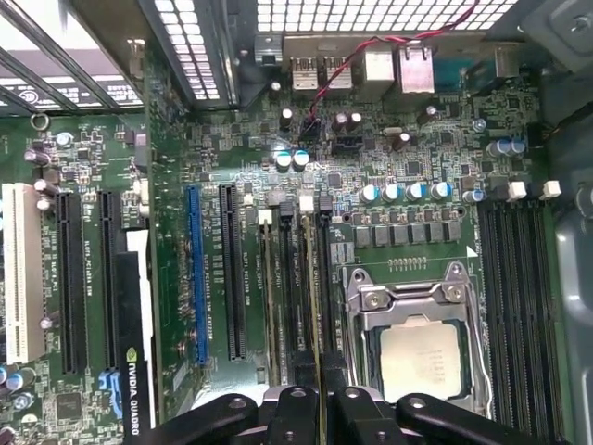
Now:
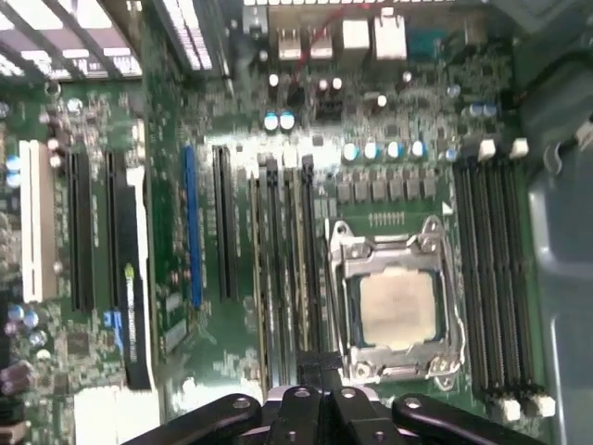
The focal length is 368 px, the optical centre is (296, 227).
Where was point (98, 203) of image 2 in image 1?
[92, 248]
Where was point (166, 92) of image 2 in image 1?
[170, 133]
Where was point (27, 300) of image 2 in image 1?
[10, 362]
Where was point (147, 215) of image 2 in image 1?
[152, 287]
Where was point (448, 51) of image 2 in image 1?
[473, 81]
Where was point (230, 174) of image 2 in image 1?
[238, 215]
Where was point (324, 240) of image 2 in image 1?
[341, 288]
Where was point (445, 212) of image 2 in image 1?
[469, 257]
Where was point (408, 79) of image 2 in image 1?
[432, 112]
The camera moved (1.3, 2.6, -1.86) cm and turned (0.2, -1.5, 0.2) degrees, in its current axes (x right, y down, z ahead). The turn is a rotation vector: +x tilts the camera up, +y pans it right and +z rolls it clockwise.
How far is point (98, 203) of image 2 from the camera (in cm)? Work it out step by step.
Same point in image 1: (92, 248)
Lens distortion: small
Without the rotation = (92, 248) rotated by (-0.2, 1.5, -0.2) degrees = (104, 250)
Parallax in y = 250 - 203 = 47 px
Pixels from centre = 250 - 227 = 23 px
Depth = (focal length * move down - pixels from centre * move ahead) / parallax = (368 * 2.6 - 23 * (-1.86)) / 47 = (956.8 - (-42.78)) / 47 = 999.58 / 47 = 21.3 cm
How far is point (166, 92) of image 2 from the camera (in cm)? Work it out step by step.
Same point in image 1: (170, 133)
Lens distortion: small
Without the rotation = (170, 133) rotated by (-0.2, 1.5, -0.2) degrees = (180, 136)
Parallax in y = 136 - 92 = 44 px
Pixels from centre = 136 - 227 = -91 px
Depth = (focal length * move down - pixels from centre * move ahead) / parallax = (368 * 2.6 - (-91) * (-1.86)) / 44 = (956.8 - 169.26) / 44 = 787.54 / 44 = 17.9 cm
